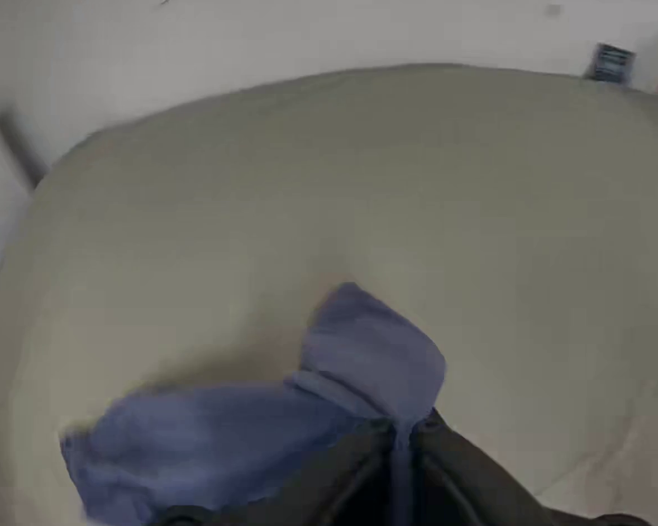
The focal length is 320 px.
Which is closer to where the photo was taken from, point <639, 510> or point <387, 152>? The nearer one is point <639, 510>.
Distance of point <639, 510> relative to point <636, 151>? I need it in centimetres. They're about 69.5 centimetres apart.
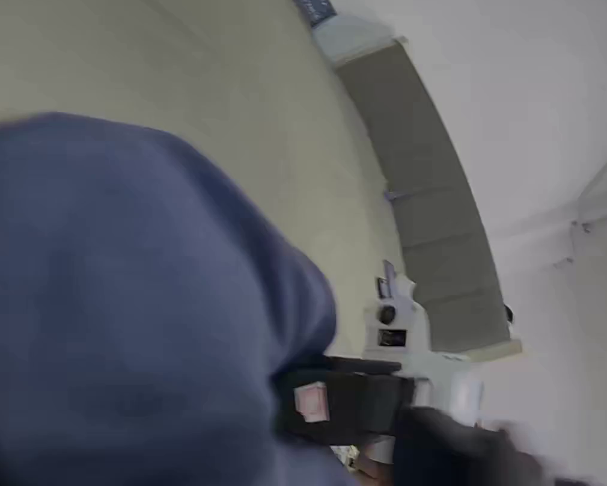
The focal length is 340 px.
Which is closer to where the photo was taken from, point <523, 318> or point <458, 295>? The nearer one is point <458, 295>.
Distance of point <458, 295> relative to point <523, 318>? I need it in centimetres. They're about 502.0 centimetres apart.
